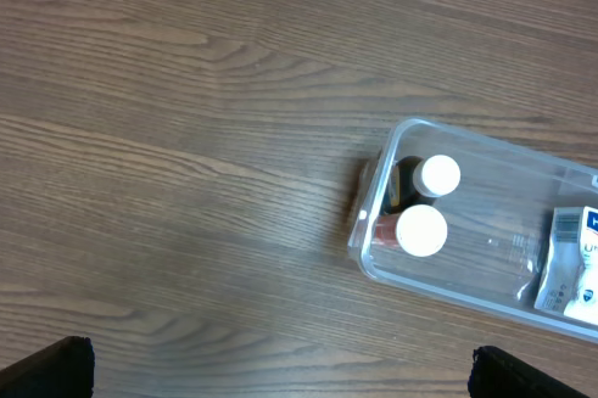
- How far must the fingertips go to be at the bottle @ (409, 230) (centimetres)? Round it. Reply in plain English.
- Measured from the fingertips, the bottle @ (409, 230) is 19 cm away.
